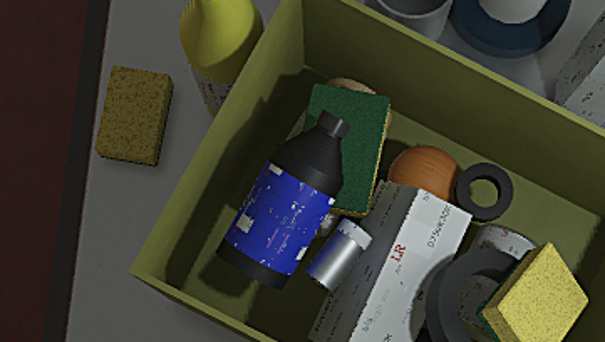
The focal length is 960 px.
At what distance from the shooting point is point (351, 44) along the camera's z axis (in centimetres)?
94.3

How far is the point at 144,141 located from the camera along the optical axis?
1030 mm

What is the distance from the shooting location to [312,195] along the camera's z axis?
0.825 m

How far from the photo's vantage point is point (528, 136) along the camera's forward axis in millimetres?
920

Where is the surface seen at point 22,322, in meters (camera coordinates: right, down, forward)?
(-0.488, 0.266, 1.708)

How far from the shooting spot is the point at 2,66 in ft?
5.020

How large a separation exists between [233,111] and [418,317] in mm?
244

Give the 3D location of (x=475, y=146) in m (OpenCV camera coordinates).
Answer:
(0.185, -0.027, 1.030)

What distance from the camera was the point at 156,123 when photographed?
1.035 meters

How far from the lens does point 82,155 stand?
1.913 meters

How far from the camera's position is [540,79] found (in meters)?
1.070

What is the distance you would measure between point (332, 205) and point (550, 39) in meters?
0.351
